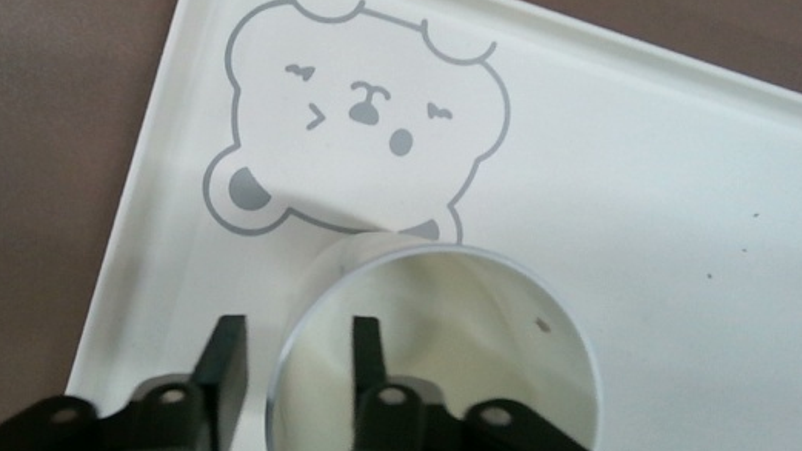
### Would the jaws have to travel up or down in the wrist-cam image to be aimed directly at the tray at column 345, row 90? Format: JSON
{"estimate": "up"}

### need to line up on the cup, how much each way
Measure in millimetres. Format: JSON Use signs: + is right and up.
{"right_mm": 55, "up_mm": 1}

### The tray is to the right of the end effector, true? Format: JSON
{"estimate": true}

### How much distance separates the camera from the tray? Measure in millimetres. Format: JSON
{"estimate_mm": 206}

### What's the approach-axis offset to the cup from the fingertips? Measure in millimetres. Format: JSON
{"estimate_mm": 31}

